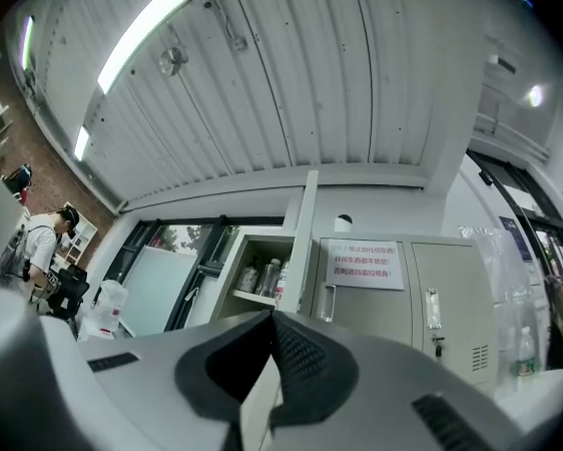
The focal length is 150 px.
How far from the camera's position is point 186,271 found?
5.038 ft

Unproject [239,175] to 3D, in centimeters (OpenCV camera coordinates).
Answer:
(-47.6, -58.2, 169.2)

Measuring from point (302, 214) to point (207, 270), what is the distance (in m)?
1.450

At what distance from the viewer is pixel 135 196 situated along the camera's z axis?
101.34 inches

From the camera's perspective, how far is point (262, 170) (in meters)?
1.614

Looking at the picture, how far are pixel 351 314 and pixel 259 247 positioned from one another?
16.54 inches

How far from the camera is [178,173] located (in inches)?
73.45

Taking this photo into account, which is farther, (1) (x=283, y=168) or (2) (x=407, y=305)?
(1) (x=283, y=168)

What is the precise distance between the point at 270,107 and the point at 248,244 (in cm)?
117.1

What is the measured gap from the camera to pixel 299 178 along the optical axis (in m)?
1.381

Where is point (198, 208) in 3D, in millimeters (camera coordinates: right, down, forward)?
(-1148, -245, 1946)

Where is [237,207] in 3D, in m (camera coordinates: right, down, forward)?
(-0.516, -0.213, 1.758)

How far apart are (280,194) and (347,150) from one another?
0.734 metres

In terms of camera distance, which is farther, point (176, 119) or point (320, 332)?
point (176, 119)

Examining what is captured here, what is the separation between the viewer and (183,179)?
1950mm

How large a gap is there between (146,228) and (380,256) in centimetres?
390.9

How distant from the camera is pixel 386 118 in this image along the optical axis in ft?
3.082

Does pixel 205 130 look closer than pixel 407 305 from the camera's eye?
No

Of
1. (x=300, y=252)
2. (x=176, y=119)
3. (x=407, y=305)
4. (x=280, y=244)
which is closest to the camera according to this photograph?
(x=300, y=252)

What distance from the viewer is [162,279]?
5.096 ft

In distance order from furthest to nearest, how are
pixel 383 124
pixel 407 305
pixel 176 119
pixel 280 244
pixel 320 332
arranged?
pixel 176 119 → pixel 383 124 → pixel 280 244 → pixel 407 305 → pixel 320 332

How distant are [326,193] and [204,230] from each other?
1.603m

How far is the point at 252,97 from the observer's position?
3.446 ft
